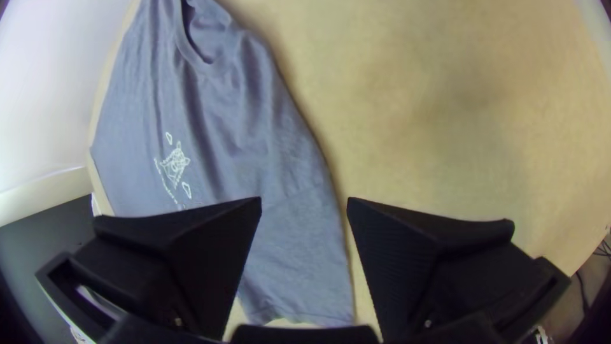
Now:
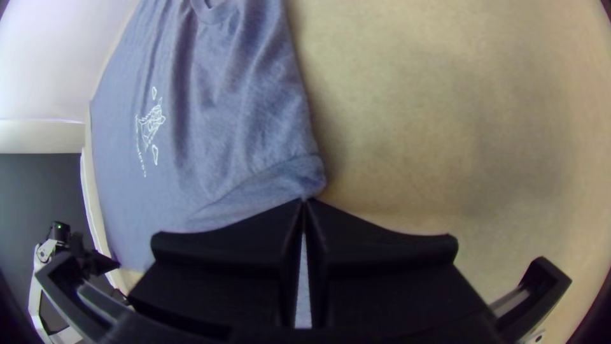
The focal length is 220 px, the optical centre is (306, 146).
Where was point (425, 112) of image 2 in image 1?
[396, 130]
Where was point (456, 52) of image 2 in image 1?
[415, 79]
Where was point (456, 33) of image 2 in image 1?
[414, 63]
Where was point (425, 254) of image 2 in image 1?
on the gripper
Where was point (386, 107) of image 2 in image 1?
[368, 131]
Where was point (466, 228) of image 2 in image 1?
[439, 201]
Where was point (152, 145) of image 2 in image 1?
[181, 183]
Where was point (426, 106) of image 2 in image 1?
[396, 125]
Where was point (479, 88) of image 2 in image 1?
[435, 104]
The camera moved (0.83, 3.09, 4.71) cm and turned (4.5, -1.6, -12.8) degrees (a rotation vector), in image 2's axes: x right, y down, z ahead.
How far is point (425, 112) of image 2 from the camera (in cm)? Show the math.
Same point in image 1: (396, 130)
Lens distortion: too large to triangulate
Depth ~ 9.3 cm
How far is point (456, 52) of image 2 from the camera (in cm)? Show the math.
Same point in image 1: (415, 79)
Lens distortion: too large to triangulate
Depth ~ 8.4 cm
